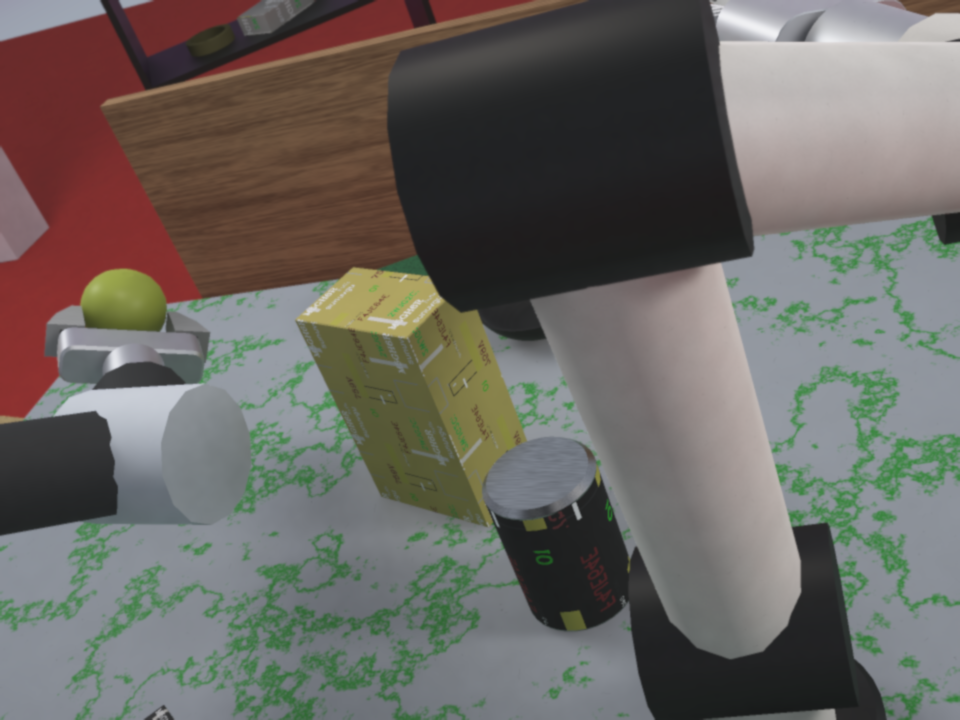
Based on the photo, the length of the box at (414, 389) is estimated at 21.0 centimetres.
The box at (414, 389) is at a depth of 80.8 centimetres.
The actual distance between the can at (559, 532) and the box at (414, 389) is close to 16.0 centimetres.
